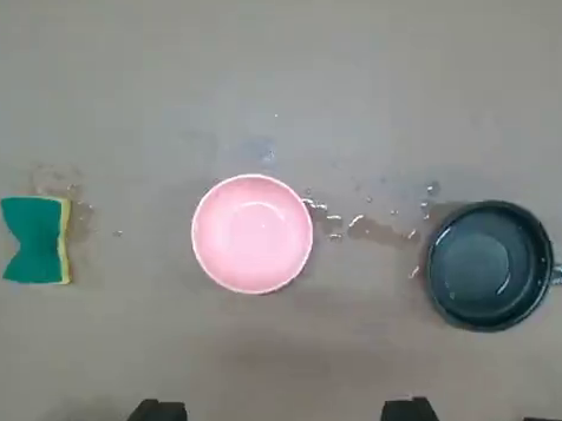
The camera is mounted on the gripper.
Which way must the camera pan, left or right, for the pan at <489, 264> to leave the frame without ever passing the middle? Return JSON.
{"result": "left"}
Rotating the image by a full turn, which half holds the pan at <489, 264>, right or left? Return JSON.
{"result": "right"}
If this photo were printed mirror-reversed across a two-page spread, which page would the sponge be on, left or right? Return JSON.
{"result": "right"}
